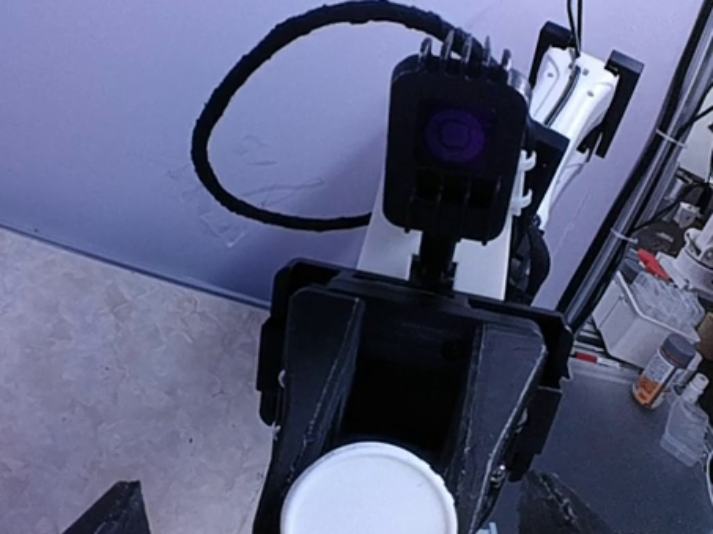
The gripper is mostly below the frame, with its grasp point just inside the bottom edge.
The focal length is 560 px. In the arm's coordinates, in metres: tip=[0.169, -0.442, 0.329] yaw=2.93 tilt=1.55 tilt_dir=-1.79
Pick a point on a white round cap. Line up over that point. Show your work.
White round cap: at (369, 525)
Spot straight below the gripper: (334, 509)
Gap right in the picture ≈ 0.003 m
Gap up in the picture ≈ -0.010 m
Picture right, in the arm's axes = (cos(yaw), sin(yaw)) = (cos(2.93), sin(2.93)) = (-0.978, 0.210)
Picture up, in the arm's axes = (-sin(yaw), cos(yaw)) = (-0.210, -0.978)
Move = gap right · picture right + gap up · picture up = 0.003 · (-0.978, 0.210) + (-0.010) · (-0.210, -0.978) = (-0.001, 0.010) m
Target = tip + move = (0.169, -0.442) + (-0.001, 0.010) = (0.168, -0.432) m
Distance to move = √((-0.001)² + 0.010²) = 0.010 m
Already lined up (within 0.02 m)? 0.010 < 0.02, so yes
